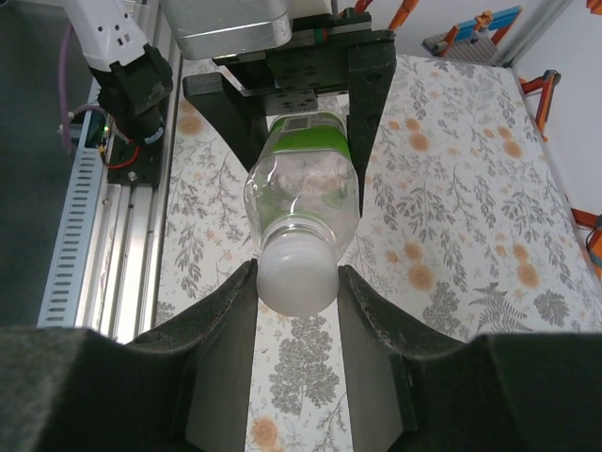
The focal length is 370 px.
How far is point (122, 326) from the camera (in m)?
0.456
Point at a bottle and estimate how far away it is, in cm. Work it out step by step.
Location: (302, 202)
Opposite edges: (249, 223), (358, 207)
Size in pixels = sqrt((358 - 249)**2 + (223 - 207)**2) = 110 px
Real size ~ 5.6 cm
Distance = focal length * real size / size in pixels = 370 * 5.6 / 110 = 18.8 cm
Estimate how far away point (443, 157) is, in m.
0.679
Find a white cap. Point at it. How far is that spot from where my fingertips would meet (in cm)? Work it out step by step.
Where the fingertips would meet: pixel (298, 272), depth ~ 14.9 cm
White cap: pixel (297, 272), depth ~ 13.8 cm
Ahead = object depth - fingertip depth = 13.8 - 14.9 = -1.1 cm
Right of the fingertips ~ 0.0 cm
Down from the fingertips ~ -0.1 cm
Distance = sqrt(ahead**2 + right**2 + down**2) = sqrt((-1.1)**2 + 0.0**2 + (-0.1)**2) = 1.1 cm
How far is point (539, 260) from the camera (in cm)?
62.5
